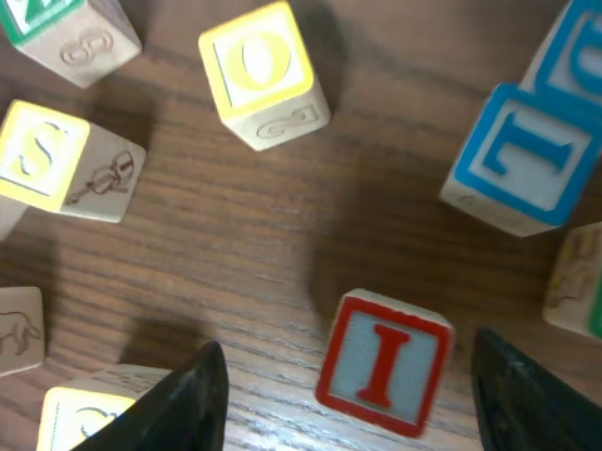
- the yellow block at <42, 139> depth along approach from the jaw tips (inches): 2.1
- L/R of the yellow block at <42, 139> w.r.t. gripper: left
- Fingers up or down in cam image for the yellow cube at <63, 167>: up
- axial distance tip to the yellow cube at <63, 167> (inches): 1.8
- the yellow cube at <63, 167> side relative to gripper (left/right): left
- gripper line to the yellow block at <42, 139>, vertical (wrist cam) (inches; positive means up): +1.7
